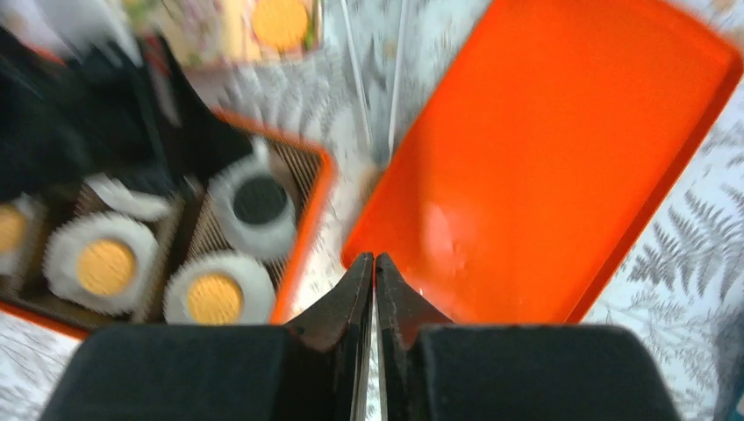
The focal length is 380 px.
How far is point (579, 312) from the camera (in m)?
0.325
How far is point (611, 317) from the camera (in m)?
0.330
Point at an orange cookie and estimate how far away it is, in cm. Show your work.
Location: (280, 19)
Opposite edges: (252, 25), (308, 25)
Size in pixels = 308 - 252 = 56 px
Actual size: about 4.8 cm
Distance = focal length * actual size / size in pixels = 380 * 4.8 / 56 = 32.6 cm
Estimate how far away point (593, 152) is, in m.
0.323
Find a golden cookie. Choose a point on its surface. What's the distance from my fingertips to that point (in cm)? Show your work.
Where the fingertips would meet: pixel (373, 261), depth: about 14.9 cm
Golden cookie: pixel (107, 262), depth: about 32.4 cm
Ahead = object depth - fingertip depth = 32.4 - 14.9 = 17.5 cm
Right of the fingertips: about -23.1 cm
Down from the fingertips: about 2.3 cm
Total distance = sqrt(ahead^2 + right^2 + down^2) = sqrt(17.5^2 + (-23.1)^2 + 2.3^2) = 29.1 cm
